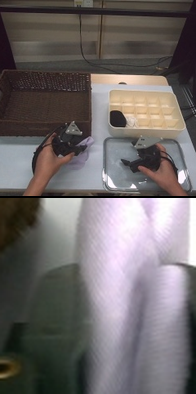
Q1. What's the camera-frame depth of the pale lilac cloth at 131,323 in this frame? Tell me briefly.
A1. Roughly 93 mm.

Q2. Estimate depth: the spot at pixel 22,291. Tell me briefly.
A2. I'd say 143 mm.

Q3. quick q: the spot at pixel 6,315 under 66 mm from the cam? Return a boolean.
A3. False

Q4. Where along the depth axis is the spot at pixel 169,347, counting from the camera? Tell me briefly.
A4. That's 89 mm.

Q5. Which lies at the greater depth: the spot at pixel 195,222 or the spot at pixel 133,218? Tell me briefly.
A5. I think the spot at pixel 195,222.

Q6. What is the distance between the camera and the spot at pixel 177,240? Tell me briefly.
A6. Approximately 108 mm.

